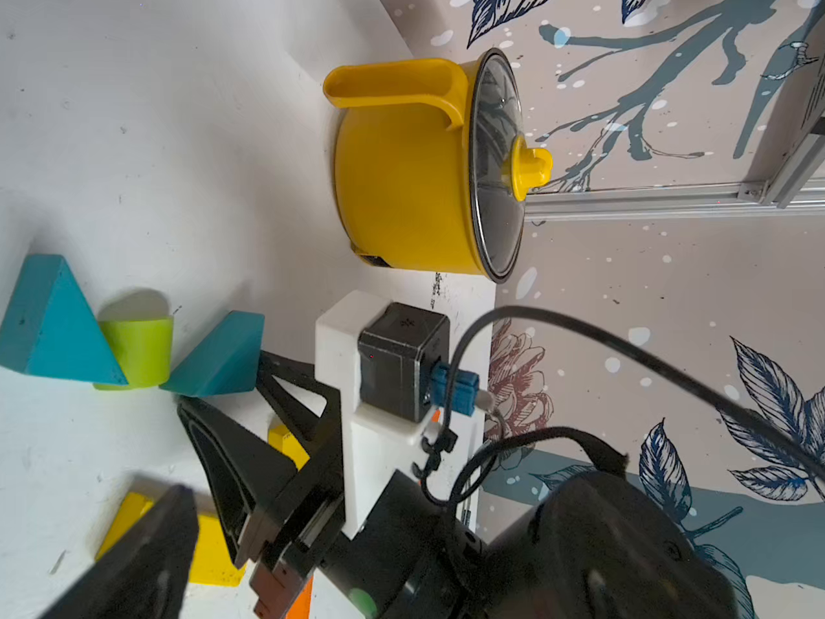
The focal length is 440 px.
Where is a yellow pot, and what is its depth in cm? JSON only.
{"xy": [437, 164], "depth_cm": 30.1}
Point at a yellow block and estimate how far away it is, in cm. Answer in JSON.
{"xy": [212, 568], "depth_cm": 24.1}
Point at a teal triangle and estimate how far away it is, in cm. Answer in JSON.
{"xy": [48, 342], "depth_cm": 15.9}
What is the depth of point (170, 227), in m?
0.233
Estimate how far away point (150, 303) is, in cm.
22.4
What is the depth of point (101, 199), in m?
0.203
